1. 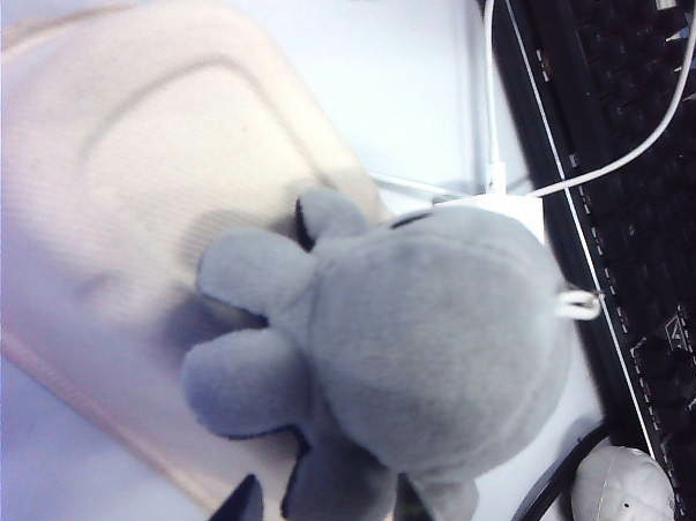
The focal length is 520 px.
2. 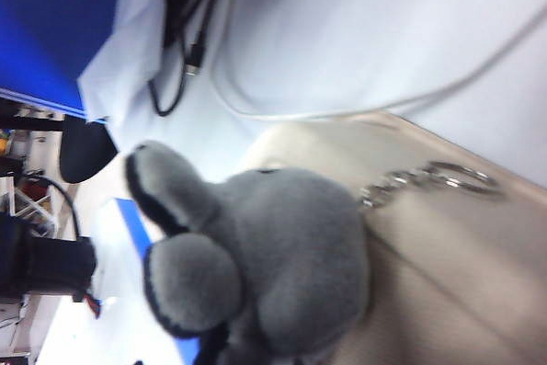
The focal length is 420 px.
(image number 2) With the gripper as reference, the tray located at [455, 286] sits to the right.
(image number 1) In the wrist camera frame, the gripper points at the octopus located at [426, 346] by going up.
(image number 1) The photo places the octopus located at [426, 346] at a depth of 9.0 cm.
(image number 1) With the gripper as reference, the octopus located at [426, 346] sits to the right.
